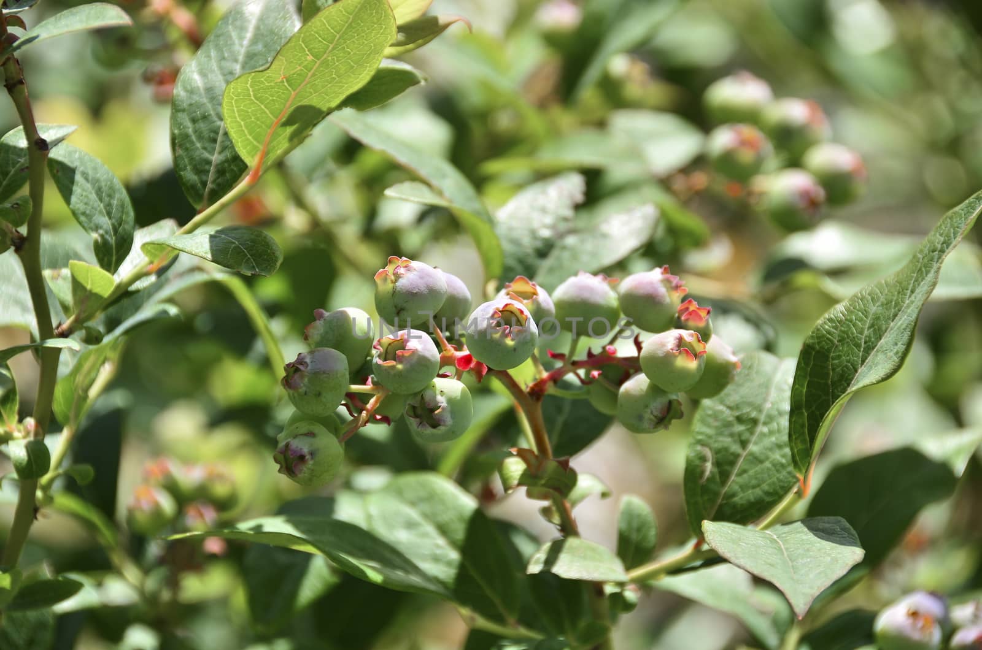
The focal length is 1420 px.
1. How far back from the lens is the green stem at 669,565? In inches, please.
8.2in
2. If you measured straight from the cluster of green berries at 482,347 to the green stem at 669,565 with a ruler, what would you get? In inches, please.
1.9in
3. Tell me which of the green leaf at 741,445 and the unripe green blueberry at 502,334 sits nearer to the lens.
The unripe green blueberry
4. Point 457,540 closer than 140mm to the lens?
No
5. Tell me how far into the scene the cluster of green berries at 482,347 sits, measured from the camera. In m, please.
0.184m
